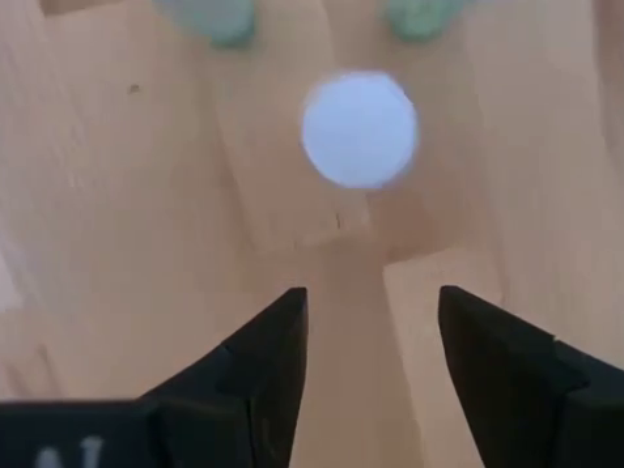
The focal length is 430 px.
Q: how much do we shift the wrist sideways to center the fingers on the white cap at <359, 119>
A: Left: 6 millimetres.
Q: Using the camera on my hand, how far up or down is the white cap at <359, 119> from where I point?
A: Up: 47 millimetres.
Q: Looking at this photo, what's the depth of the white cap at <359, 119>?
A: 93 millimetres.
